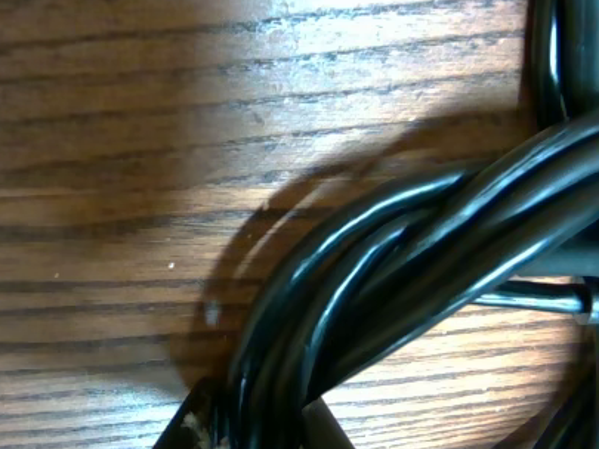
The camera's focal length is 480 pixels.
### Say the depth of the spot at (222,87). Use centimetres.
It's 7.4 cm away.

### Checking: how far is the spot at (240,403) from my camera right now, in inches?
I'd say 3.3 in.

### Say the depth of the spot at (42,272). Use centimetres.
Approximately 7.7 cm.

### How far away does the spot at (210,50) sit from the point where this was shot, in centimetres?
Roughly 7.1 cm from the viewpoint.

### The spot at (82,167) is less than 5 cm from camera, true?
no

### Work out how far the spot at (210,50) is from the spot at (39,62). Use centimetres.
I'd say 2.4 cm.

